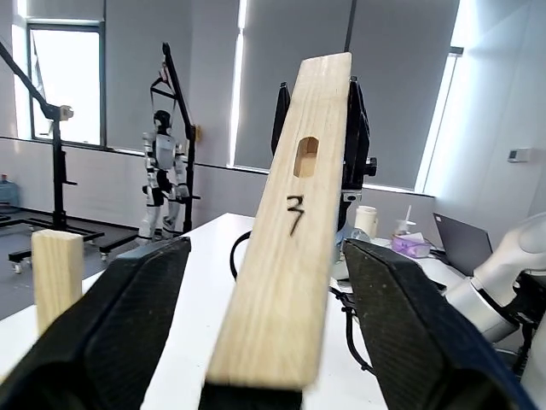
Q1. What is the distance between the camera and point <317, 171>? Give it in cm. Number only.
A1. 12.6

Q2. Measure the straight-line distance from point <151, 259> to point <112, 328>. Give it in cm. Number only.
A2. 2.0

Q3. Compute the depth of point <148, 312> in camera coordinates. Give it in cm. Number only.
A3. 6.9

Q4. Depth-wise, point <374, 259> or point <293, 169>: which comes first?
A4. point <374, 259>

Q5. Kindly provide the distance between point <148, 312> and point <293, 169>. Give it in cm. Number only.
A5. 9.0

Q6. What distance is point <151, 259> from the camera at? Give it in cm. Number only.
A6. 7.1

